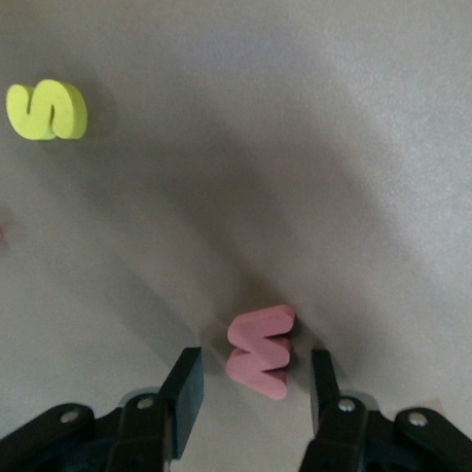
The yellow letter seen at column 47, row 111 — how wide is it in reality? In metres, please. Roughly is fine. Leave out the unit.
0.03
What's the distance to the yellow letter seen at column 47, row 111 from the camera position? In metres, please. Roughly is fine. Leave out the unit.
0.14
